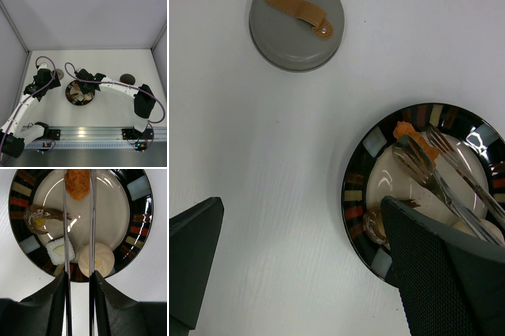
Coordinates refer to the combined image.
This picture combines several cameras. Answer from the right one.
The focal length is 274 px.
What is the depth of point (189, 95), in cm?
31.0
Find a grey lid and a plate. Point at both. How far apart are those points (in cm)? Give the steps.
Grey lid: at (295, 31), depth ≈ 29.9 cm
Plate: at (353, 203), depth ≈ 31.0 cm
Difference across the image ≈ 20.1 cm
Depth difference = 31.0 − 29.9 = 1.1 cm
Total distance = √(difference across the image² + depth difference²) = √(20.1² + 1.1²) = 20.1 cm
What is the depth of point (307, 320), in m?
0.329
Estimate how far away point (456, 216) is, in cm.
33.5
